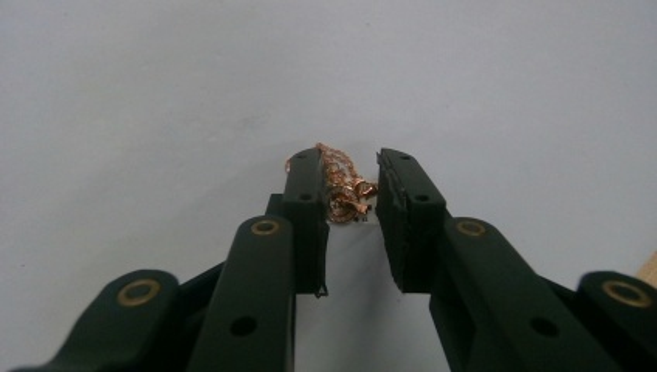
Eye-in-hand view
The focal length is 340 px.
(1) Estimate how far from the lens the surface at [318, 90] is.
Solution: 4.8 inches from the camera.
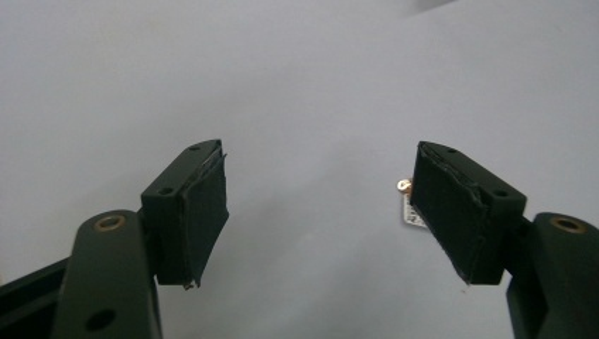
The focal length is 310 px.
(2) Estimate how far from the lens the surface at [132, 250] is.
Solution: 2.5 inches from the camera.
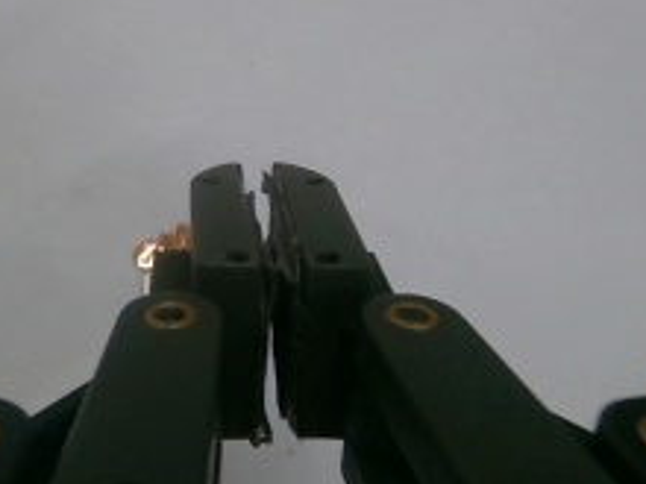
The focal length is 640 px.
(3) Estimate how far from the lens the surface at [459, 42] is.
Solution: 7.8 inches from the camera.
